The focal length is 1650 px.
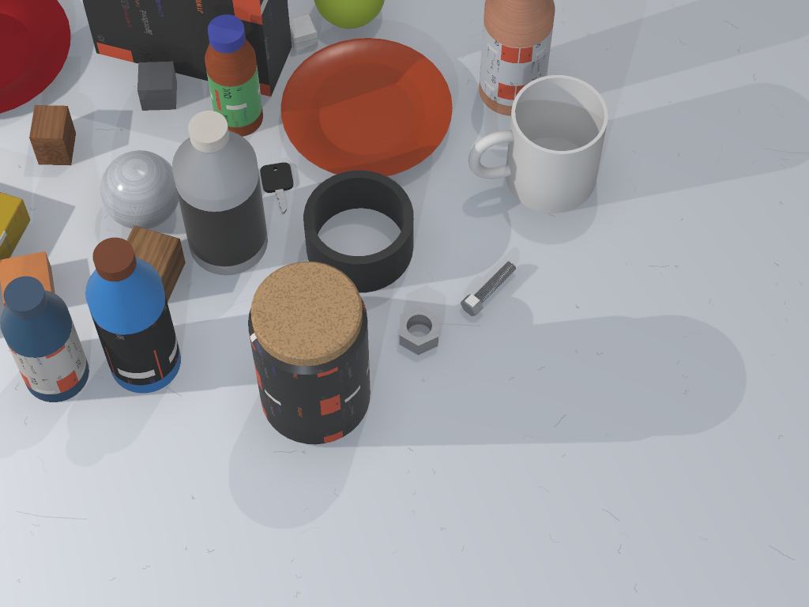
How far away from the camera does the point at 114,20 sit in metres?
1.447

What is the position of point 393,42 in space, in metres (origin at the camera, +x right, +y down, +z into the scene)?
(-0.010, -0.235, 1.487)

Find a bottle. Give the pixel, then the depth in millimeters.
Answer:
(220, 196), 1286 millimeters

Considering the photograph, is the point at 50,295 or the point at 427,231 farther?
the point at 427,231

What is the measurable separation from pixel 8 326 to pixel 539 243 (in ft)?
1.472

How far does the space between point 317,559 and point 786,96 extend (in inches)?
23.53

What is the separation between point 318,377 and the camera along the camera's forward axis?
3.955 ft

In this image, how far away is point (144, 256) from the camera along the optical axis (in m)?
1.351

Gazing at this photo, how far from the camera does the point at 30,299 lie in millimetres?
1226

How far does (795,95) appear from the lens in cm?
148.0

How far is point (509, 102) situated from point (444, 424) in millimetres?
307

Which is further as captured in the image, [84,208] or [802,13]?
[802,13]

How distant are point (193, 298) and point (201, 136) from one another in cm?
17.7

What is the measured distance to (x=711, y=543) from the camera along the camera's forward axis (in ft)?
4.187

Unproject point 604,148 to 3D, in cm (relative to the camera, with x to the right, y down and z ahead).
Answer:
(17.6, -13.7, 145.2)

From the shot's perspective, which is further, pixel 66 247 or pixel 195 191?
pixel 66 247

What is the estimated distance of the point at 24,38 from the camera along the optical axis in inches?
59.24

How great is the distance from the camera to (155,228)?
1.412 meters
